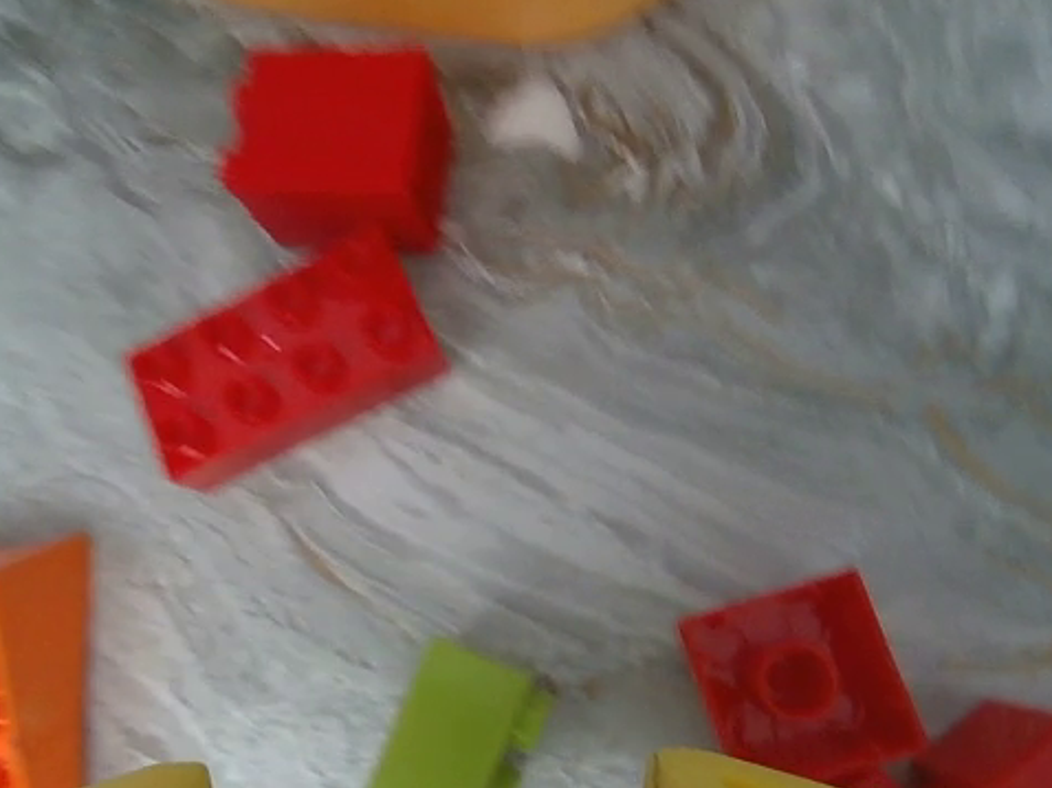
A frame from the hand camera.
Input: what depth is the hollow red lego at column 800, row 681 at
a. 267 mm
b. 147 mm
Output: b
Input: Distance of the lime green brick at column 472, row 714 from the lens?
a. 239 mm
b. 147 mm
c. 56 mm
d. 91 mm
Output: b
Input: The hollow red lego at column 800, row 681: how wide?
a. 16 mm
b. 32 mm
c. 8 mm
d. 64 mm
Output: b
